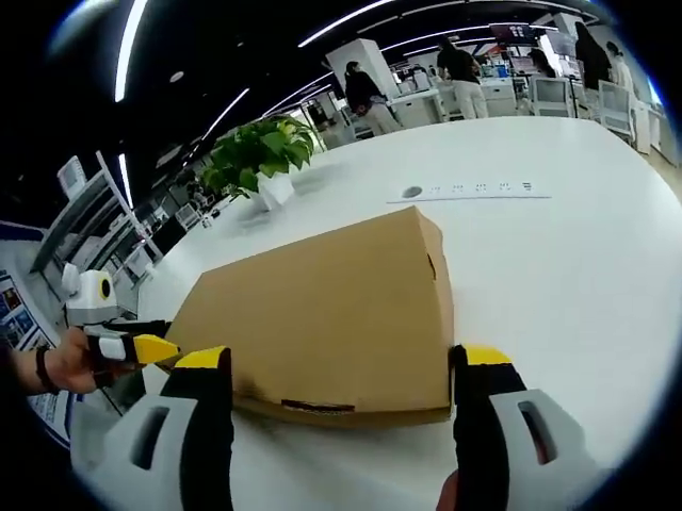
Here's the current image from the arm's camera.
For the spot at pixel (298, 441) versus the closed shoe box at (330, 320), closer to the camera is the closed shoe box at (330, 320).
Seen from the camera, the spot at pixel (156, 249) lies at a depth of 1619 mm.
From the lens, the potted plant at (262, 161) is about 549 mm away.
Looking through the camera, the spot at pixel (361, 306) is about 121 mm away.
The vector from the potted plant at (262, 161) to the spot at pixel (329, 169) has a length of 274 mm.
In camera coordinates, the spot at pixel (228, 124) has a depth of 4740 mm.
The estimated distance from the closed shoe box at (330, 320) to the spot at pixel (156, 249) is 2328 mm.
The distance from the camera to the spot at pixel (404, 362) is 86 mm.
